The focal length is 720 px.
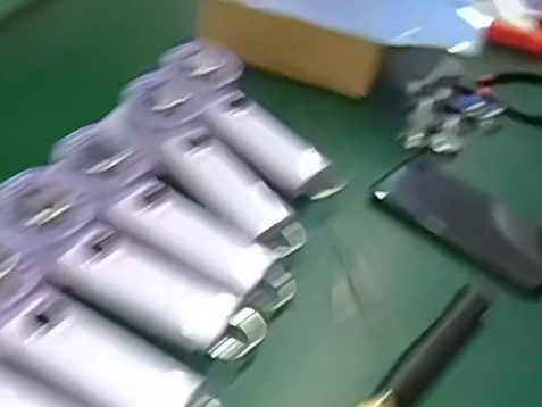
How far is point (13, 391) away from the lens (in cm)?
39.3

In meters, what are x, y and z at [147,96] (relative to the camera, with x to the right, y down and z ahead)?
(-0.102, -0.089, 0.588)

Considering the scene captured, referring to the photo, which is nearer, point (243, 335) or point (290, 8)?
point (243, 335)

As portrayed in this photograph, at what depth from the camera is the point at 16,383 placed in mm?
397

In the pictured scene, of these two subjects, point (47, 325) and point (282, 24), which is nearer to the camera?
point (47, 325)

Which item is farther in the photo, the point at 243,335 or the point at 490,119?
the point at 490,119

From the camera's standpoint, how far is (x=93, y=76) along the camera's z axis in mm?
849

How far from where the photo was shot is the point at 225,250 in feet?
1.71

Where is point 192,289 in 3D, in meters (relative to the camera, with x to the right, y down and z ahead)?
(-0.054, 0.059, 0.486)

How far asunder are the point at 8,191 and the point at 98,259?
0.08 m

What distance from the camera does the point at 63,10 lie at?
2.772 ft

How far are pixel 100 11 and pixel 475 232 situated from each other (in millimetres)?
499

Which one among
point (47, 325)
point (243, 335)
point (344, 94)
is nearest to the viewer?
point (47, 325)

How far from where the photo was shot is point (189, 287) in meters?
0.49

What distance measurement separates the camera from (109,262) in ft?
1.57

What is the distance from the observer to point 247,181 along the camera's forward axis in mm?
576

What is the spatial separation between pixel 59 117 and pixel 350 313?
0.49 meters

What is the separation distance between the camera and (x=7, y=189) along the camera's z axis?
475mm

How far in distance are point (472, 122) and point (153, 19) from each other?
14.91 inches

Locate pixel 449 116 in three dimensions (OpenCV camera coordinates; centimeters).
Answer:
(18.6, -9.1, 75.5)

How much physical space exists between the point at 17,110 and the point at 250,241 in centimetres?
44.7

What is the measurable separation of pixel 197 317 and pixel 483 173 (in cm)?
35.3

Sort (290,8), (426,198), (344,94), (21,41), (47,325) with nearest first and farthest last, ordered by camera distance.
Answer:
(47,325) < (426,198) < (344,94) < (21,41) < (290,8)
